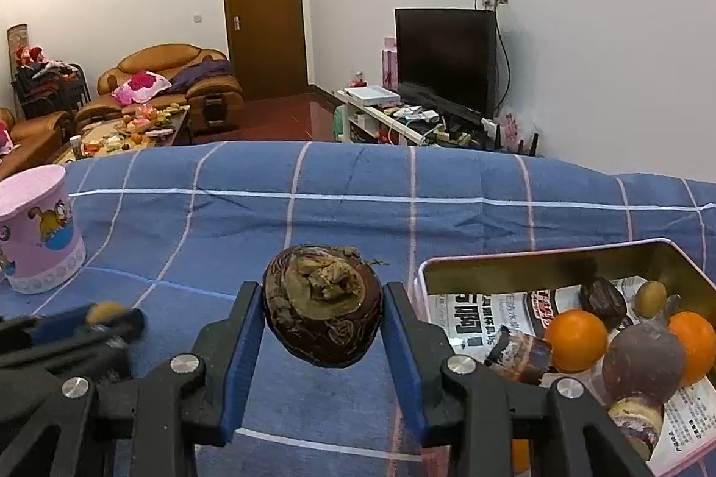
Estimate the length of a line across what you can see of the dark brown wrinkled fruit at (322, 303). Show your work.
Real size ≈ 3.7 cm
Edge pixels: (322, 245), (322, 367)
Apparent size = 367 - 245 = 122 px
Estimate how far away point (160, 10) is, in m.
3.48
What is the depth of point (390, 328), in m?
0.10
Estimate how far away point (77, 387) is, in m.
0.06
